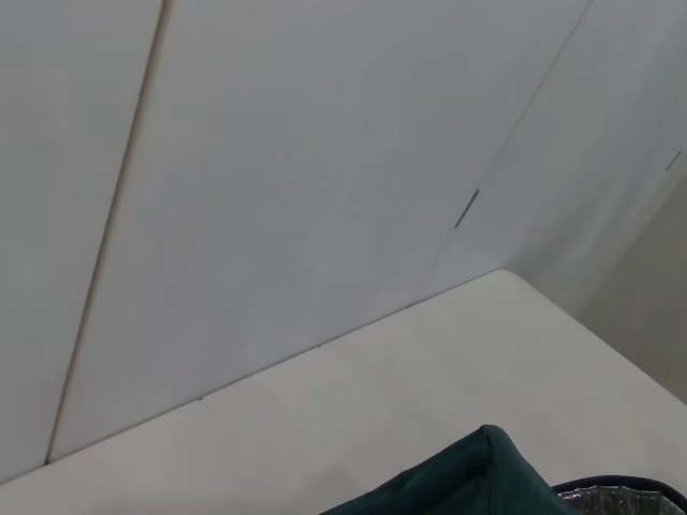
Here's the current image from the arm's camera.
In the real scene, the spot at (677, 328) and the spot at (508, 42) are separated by 1.449 m, point to point.
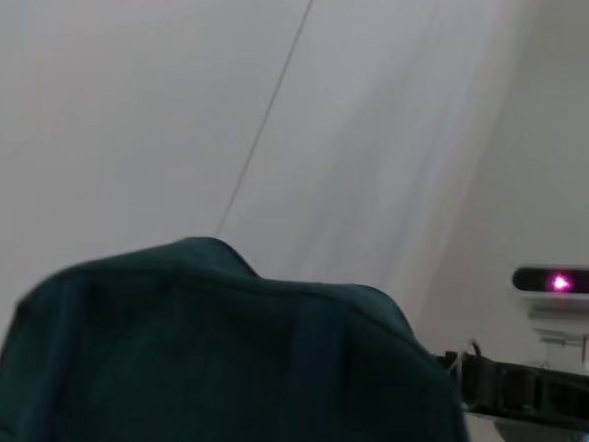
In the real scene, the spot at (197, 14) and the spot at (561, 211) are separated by 1.431 m, point to point.
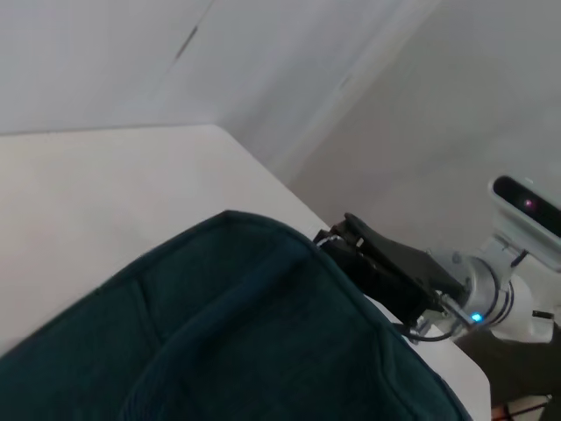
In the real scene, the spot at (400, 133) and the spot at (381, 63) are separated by 0.262 m, point to point.
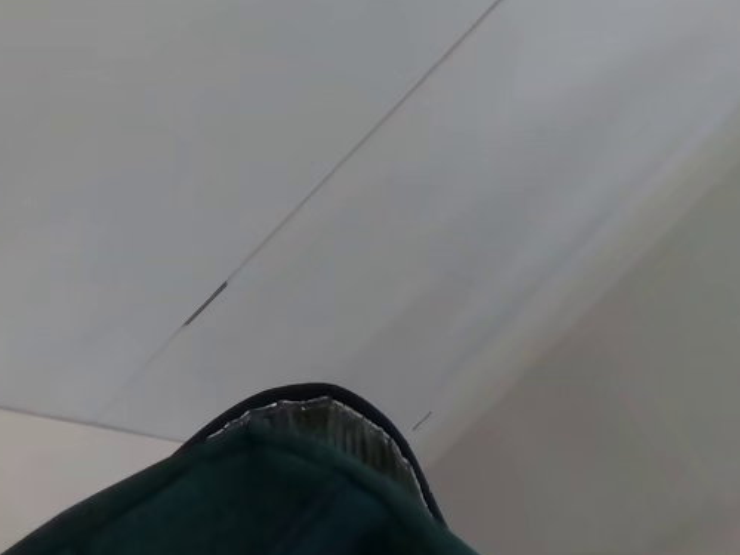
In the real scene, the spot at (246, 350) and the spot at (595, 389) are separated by 1.122 m, point to point.
